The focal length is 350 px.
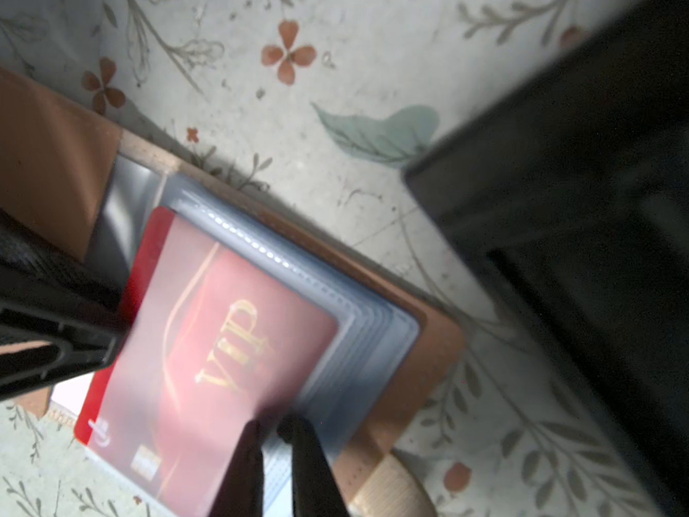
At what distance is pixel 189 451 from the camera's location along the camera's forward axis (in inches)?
3.76

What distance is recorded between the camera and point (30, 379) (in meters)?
0.076

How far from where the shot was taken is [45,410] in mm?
118

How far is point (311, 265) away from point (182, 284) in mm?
35

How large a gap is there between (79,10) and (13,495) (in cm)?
19.2

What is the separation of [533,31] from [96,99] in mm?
109

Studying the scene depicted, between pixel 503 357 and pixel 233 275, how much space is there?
0.227ft

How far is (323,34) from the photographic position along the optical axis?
78 mm

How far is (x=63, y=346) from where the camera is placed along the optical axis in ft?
0.246

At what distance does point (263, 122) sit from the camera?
0.278 feet

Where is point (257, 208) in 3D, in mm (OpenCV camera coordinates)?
(-23, -12, 87)

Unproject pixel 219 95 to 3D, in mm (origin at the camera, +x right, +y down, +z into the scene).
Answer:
(-33, -39, 84)

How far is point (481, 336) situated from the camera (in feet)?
0.305

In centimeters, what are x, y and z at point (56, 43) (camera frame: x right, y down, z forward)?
(-8.3, -5.8, 8.4)

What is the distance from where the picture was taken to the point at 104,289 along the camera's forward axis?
9.0 cm

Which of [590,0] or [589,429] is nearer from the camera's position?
[590,0]

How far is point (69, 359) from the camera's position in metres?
0.080

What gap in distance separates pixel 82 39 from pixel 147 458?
0.379 feet
